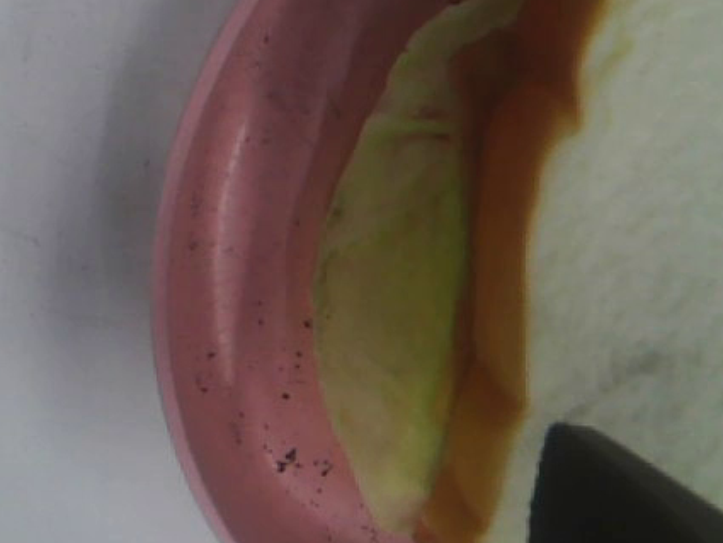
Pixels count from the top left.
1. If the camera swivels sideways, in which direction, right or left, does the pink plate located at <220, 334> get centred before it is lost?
left
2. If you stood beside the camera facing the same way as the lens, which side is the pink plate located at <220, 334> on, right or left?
left
